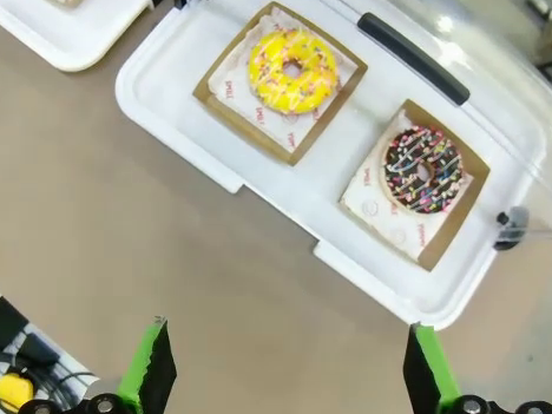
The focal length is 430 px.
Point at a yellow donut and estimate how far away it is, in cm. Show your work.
Position in the image: (296, 51)
Edges: (249, 71), (336, 71)
Apparent size = 336 - 249 = 87 px
Real size ≈ 9.2 cm
Depth = focal length × real size / apparent size = 430 × 9.2 / 87 = 45.5 cm
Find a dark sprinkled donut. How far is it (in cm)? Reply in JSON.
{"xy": [418, 148], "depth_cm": 42.6}
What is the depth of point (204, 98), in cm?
42.9
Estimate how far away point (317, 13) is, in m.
0.460
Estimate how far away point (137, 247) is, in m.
0.445
